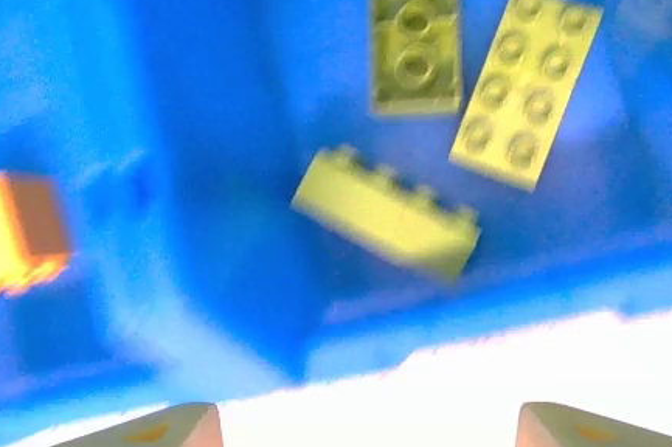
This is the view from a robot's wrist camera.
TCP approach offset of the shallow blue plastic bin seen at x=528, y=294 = 8.2 cm
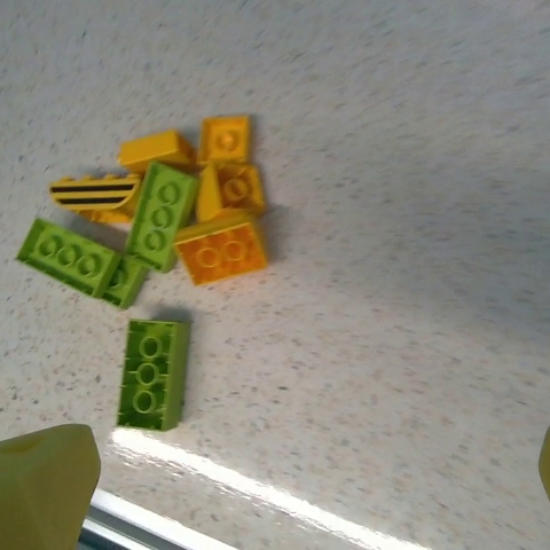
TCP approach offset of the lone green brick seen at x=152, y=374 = 15.0 cm
